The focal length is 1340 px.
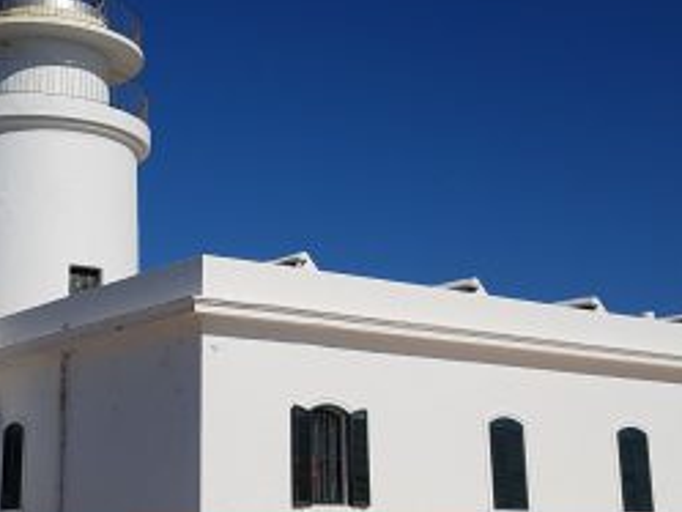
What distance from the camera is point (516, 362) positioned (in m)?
20.7

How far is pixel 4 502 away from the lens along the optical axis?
19.8m

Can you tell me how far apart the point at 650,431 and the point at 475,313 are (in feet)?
13.5

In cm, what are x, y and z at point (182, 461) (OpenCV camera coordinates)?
(-203, 262, 1705)

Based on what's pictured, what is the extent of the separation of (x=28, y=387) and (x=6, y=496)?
5.41 ft

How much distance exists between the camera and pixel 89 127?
22525 millimetres

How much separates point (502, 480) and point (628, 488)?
2.83 m

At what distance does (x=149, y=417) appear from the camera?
17.7m

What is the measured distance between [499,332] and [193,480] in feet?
19.3

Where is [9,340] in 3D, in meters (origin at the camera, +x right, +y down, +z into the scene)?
(-5.12, 1.32, 20.41)

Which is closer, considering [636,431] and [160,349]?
[160,349]

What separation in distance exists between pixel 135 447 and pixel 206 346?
187 centimetres

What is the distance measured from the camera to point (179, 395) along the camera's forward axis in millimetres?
17284

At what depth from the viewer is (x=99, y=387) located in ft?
61.0

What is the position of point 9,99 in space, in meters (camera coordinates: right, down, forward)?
(-5.58, -2.63, 22.12)

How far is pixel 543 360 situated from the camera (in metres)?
21.1

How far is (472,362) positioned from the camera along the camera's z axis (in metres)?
20.1

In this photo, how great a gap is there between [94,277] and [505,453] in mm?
7373

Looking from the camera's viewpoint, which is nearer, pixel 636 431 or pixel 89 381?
pixel 89 381

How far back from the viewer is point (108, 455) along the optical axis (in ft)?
59.7
